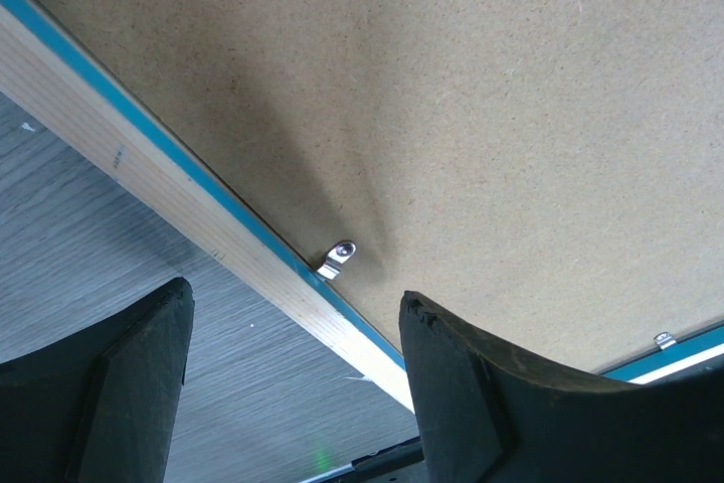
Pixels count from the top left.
For alignment with the small metal clip at (663, 339), the direction of travel is right.
Projected onto the approach axis, the distance from the fingertips to the small metal clip at (663, 339) comes to 2.9 centimetres.
